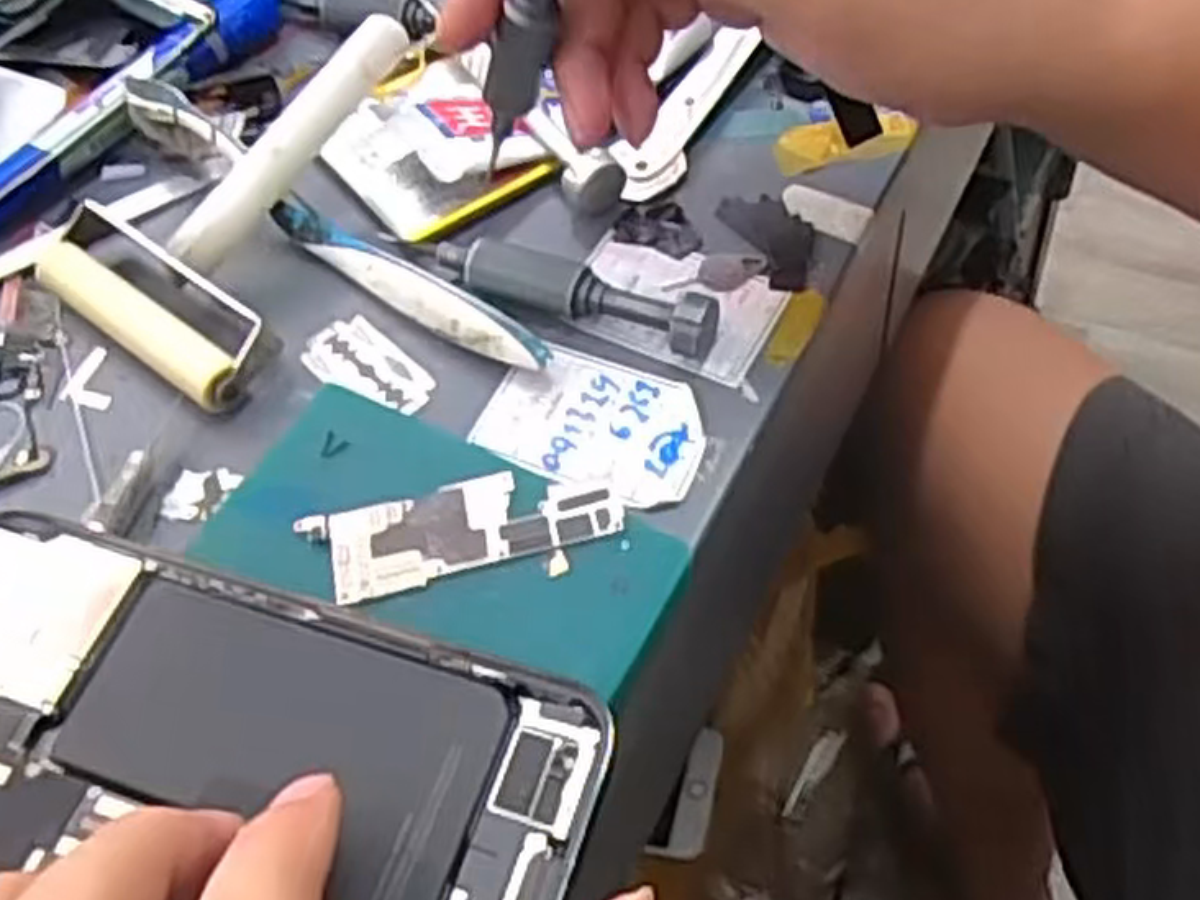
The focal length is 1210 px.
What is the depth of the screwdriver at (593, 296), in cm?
33.8
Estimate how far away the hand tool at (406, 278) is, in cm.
34.7
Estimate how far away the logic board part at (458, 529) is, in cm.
28.0
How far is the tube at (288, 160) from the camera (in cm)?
36.1
